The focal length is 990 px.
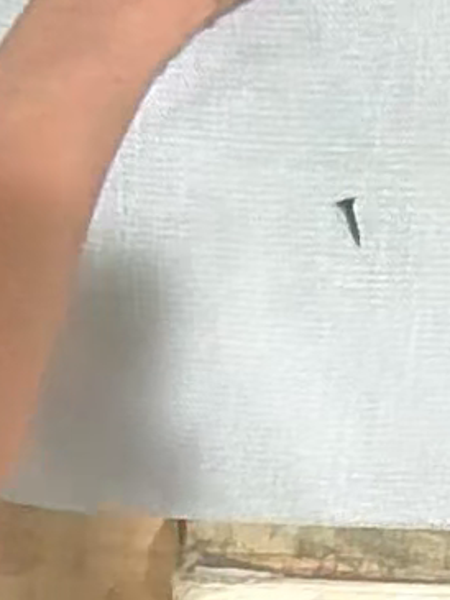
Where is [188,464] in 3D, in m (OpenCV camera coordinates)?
(-0.015, 0.068, 0.403)

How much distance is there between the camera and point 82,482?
40.5cm

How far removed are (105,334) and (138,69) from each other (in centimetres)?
11.3

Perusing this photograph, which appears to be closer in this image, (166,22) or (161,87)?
(166,22)

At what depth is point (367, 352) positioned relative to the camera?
395mm

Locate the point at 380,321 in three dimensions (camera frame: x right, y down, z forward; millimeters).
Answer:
(62, 9, 393)

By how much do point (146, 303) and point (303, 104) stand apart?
9.9 centimetres

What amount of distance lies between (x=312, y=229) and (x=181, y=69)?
0.080 meters

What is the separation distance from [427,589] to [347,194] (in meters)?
0.163

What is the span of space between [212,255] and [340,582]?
143mm

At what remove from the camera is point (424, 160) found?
1.273ft

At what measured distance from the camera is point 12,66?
311 mm

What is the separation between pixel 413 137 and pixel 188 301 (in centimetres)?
10.8

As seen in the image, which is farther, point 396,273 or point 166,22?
point 396,273

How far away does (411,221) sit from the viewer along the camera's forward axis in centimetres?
38.9

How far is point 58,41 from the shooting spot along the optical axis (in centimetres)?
31.7

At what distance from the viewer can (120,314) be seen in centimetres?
40.0

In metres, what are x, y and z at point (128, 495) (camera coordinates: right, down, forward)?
(-0.040, 0.082, 0.407)

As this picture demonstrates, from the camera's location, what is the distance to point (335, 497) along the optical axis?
1.312ft

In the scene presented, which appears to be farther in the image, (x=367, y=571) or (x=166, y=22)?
(x=367, y=571)

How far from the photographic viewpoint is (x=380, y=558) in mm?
411
